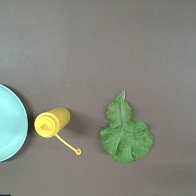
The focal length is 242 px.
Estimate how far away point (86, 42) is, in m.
0.563
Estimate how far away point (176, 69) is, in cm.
56.3
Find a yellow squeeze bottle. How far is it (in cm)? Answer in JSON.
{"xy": [52, 123], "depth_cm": 43.8}
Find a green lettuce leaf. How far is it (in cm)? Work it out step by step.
Pixel: (127, 136)
Endpoints: (107, 108), (139, 157)
Span in pixels = sqrt((139 - 107)**2 + (157 - 108)**2) = 59 px
Actual span ~ 14.4 cm
Depth = focal length * actual span / span in pixels = 242 * 14.4 / 59 = 59.1 cm
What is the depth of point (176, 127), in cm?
58.1
